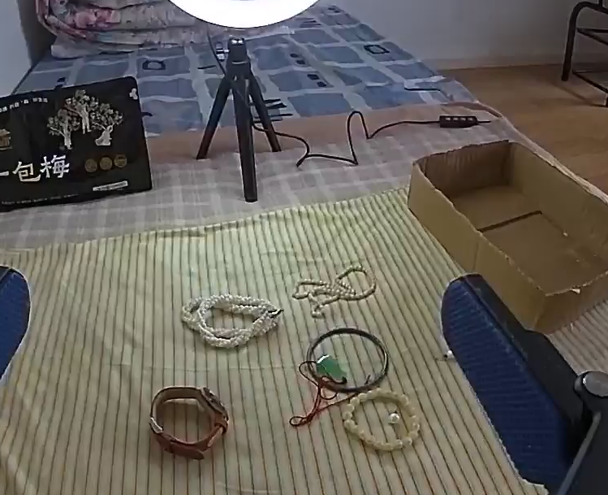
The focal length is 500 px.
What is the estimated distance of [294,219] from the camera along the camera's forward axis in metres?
0.589

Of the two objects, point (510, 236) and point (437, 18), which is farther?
point (437, 18)

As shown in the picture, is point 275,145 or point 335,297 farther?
point 275,145

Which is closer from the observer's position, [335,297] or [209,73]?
[335,297]

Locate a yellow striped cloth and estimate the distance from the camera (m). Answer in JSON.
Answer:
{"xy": [84, 432], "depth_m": 0.351}

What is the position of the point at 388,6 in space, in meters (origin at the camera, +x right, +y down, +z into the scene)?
(0.364, -0.942, 1.823)

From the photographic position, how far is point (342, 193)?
2.110 feet

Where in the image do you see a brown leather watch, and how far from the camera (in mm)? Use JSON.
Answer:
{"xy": [189, 424], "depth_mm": 372}

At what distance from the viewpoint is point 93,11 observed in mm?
1106

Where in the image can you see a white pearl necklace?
[230,320]

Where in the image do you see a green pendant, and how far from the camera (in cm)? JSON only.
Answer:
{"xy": [328, 366], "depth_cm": 42.1}

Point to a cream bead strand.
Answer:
(333, 288)

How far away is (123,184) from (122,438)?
1.202 feet

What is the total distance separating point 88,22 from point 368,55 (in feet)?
2.435

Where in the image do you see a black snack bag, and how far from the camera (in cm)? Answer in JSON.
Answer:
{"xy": [59, 156], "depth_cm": 57.4}

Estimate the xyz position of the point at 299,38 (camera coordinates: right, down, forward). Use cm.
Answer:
(-0.5, -57.7, 131.1)

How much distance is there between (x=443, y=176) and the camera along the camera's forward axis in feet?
1.999

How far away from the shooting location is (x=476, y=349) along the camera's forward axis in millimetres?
102

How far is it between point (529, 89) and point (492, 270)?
5.711ft

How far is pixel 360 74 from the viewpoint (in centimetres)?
107.1

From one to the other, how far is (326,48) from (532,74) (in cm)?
128.2

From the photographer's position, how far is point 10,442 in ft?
1.077

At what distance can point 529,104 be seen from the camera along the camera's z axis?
5.759 ft
